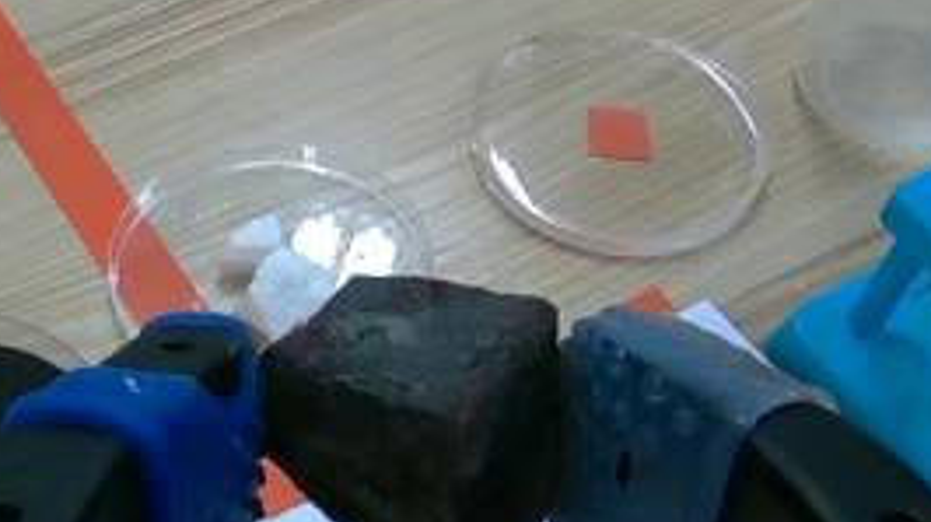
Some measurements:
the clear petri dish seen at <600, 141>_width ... 9.2 cm
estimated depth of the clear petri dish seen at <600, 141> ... 42.4 cm
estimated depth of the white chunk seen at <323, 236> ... 40.1 cm
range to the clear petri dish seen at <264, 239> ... 38.6 cm
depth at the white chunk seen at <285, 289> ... 37.4 cm
